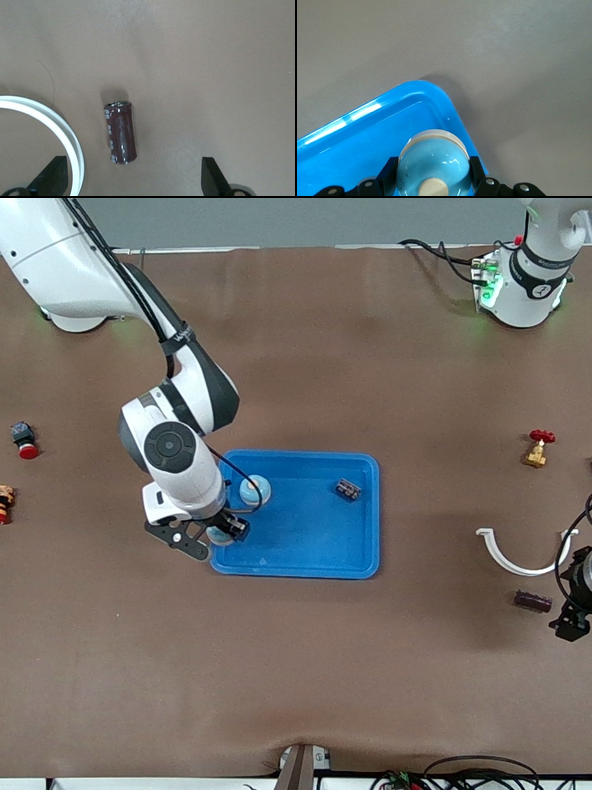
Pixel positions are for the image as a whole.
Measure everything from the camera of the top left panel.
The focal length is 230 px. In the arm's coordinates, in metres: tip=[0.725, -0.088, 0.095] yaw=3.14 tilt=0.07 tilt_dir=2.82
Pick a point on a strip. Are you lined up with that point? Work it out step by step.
Strip: pixel (47, 122)
Where the gripper would land: (134, 133)
Error right in the image ≈ -0.089 m
Error up in the image ≈ 0.017 m
Image right, in the arm's axes = (cos(yaw), sin(yaw)) = (cos(3.14), sin(3.14)) = (-1.000, 0.002)
Image up, in the arm's axes = (-sin(yaw), cos(yaw)) = (-0.002, -1.000)
Move = error right × image right + error up × image up = -0.089 × (-1.000, 0.002) + 0.017 × (-0.002, -1.000) = (0.089, -0.017) m
Target = tip + move = (0.725, -0.088) + (0.089, -0.017) = (0.814, -0.105) m
Distance to move = √(0.089² + (-0.017)²) = 0.091 m
Lined up (within 0.02 m)? 0.091 ≥ 0.02, so no
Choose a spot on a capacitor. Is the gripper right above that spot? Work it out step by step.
Capacitor: pixel (120, 133)
Where the gripper would land: (134, 133)
Error right in the image ≈ -0.014 m
Error up in the image ≈ 0.003 m
Image right, in the arm's axes = (cos(yaw), sin(yaw)) = (cos(3.14), sin(3.14)) = (-1.000, 0.002)
Image up, in the arm's axes = (-sin(yaw), cos(yaw)) = (-0.002, -1.000)
Move = error right × image right + error up × image up = -0.014 × (-1.000, 0.002) + 0.003 × (-0.002, -1.000) = (0.014, -0.003) m
Target = tip + move = (0.725, -0.088) + (0.014, -0.003) = (0.739, -0.091) m
Distance to move = √(0.014² + (-0.003)²) = 0.014 m
Lined up (within 0.02 m)? 0.014 < 0.02, so yes
